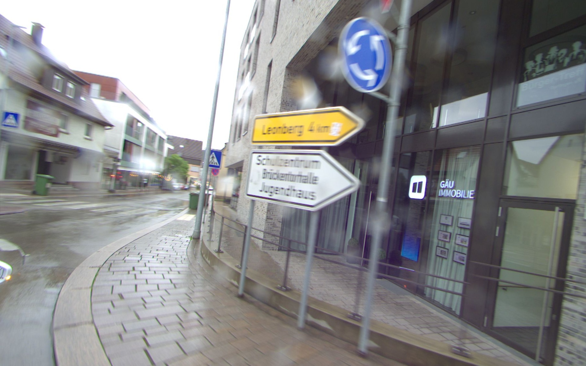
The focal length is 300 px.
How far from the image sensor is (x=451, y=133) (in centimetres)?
704

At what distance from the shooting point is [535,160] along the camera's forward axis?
19.6ft

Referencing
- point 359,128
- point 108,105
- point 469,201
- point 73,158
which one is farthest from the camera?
point 108,105

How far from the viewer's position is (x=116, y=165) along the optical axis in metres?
27.5

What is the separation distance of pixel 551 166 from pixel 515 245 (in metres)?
1.75

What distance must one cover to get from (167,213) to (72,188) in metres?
11.8

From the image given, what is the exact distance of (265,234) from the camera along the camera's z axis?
33.3 feet

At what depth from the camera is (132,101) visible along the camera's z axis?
34451 mm

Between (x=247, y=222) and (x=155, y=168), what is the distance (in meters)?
41.7

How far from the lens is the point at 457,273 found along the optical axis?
265 inches

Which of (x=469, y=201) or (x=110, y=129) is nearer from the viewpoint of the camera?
(x=469, y=201)

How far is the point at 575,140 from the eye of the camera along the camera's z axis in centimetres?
512

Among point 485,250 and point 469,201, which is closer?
point 485,250

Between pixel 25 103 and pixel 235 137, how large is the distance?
1295 centimetres

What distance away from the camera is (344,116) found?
3138 mm

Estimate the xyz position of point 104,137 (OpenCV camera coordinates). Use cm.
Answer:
(-1702, -466, 2696)

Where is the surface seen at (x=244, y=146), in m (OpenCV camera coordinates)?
(-2.89, -2.53, 17.62)

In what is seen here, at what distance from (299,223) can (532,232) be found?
6.64 meters

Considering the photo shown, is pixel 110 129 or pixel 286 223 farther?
pixel 110 129

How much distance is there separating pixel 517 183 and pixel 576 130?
1.41m

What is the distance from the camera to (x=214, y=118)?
27.0ft

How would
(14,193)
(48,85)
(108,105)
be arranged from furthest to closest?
1. (108,105)
2. (48,85)
3. (14,193)

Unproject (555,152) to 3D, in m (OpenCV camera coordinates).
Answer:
(5.11, -0.73, 5.89)
